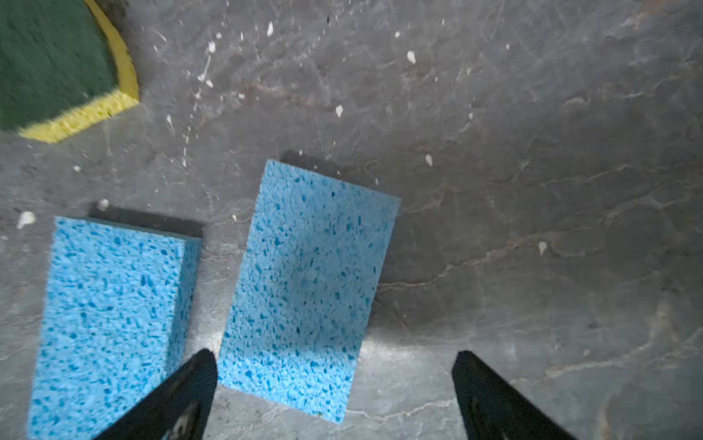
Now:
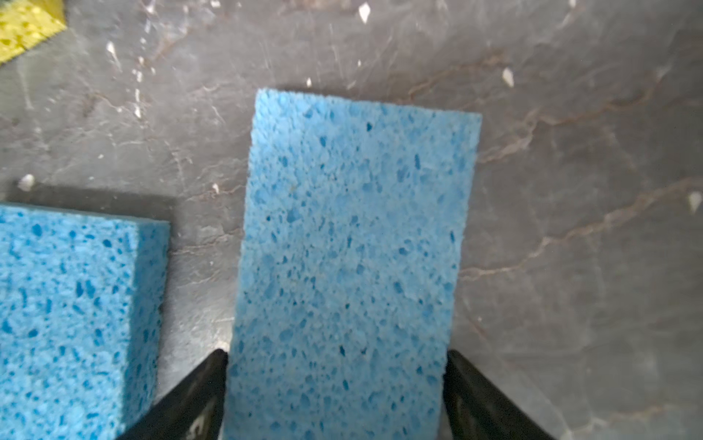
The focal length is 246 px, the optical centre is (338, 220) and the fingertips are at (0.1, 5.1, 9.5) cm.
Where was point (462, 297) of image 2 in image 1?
[393, 300]
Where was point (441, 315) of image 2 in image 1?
[361, 317]
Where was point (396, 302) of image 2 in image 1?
[335, 305]
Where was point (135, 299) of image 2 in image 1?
[179, 289]
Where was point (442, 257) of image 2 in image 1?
[367, 281]
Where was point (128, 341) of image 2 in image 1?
[173, 316]
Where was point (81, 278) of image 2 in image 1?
[145, 274]
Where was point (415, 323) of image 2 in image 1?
[345, 320]
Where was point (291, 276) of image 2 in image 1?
[272, 278]
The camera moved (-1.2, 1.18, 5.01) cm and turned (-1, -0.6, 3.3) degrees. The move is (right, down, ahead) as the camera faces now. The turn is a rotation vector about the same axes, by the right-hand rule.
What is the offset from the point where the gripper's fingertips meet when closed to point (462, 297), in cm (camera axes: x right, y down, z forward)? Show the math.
In image 1: (393, 300)
Lens distortion: small
With the camera's turn undone = (393, 300) rotated by (1, 0.6, -3.3) degrees = (400, 292)
Disparity in x = 400 - 462 = -62 px
Pixels from centre = 400 - 338 = 62 px
Depth = (focal length · move right - pixels from centre · move ahead) / disparity = (246 · (-1.2) - 62 · 5.01) / (-62) = (-295.2 - 310.62) / (-62) = -605.82 / (-62) = 9.8 cm
Right of the camera ≈ 4.9 cm
Down from the camera ≈ 2.8 cm
From the fingertips = (right, down, depth) - fingertips = (4.9, 2.8, 9.8) - (0.1, 5.1, 9.5) = (4.8, -2.3, 0.3) cm
Between the fingers? no
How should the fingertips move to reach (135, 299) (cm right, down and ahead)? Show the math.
In image 1: (179, 289)
Lens distortion: small
With the camera's turn undone = (179, 289) rotated by (1, 0.6, -3.3) degrees = (187, 293)
Disparity in x = 187 - 135 = 52 px
Pixels from centre = 187 - 338 = -151 px
Depth = (focal length · move right - pixels from centre · move ahead) / disparity = (246 · (-1.2) - (-151) · 5.01) / 52 = (-295.2 - (-756.51)) / 52 = 461.31 / 52 = 8.9 cm
Right of the camera ≈ -7.3 cm
Down from the camera ≈ 2.6 cm
From the fingertips = (right, down, depth) - fingertips = (-7.3, 2.6, 8.9) - (0.1, 5.1, 9.5) = (-7.4, -2.5, -0.6) cm
Between the fingers? no
